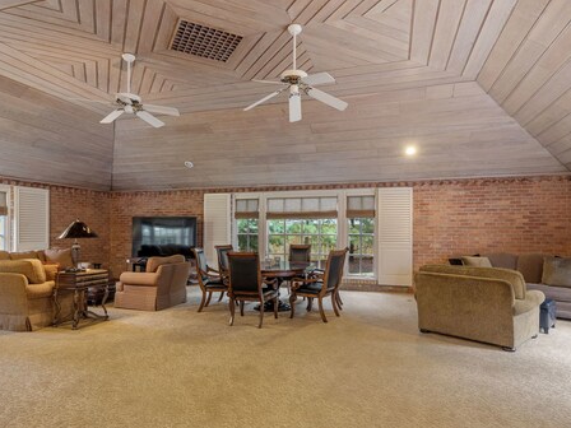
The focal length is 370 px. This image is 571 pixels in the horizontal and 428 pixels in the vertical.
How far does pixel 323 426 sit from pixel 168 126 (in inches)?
216

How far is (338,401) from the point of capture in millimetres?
2641

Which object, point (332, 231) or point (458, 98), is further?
point (332, 231)

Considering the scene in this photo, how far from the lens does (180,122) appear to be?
626cm

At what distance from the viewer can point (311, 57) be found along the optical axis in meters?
4.12

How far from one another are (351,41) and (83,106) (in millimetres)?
4242

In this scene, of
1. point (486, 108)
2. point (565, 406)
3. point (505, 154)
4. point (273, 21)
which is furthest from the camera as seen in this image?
point (505, 154)

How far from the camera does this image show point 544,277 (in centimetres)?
557

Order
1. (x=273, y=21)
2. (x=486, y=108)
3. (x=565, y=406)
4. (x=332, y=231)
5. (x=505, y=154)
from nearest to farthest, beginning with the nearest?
1. (x=565, y=406)
2. (x=273, y=21)
3. (x=486, y=108)
4. (x=505, y=154)
5. (x=332, y=231)

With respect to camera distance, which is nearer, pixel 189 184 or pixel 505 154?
pixel 505 154

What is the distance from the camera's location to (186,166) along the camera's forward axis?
25.3 ft

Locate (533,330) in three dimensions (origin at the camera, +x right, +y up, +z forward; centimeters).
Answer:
(284, -134, 407)

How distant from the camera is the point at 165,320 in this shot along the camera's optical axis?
5094 mm

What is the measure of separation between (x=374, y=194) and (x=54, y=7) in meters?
5.89

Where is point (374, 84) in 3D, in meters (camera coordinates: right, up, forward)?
(1.12, 1.62, 4.68)

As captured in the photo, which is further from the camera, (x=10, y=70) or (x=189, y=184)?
(x=189, y=184)

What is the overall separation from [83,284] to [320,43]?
4196 mm

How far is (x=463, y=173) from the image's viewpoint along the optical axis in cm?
680

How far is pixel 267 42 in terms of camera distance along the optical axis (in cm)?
385

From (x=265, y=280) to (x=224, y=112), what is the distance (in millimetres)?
2702

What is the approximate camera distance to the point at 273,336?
429 centimetres

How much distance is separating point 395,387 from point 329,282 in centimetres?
229

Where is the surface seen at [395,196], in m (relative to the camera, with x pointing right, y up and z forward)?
(2.22, 0.33, 7.33)
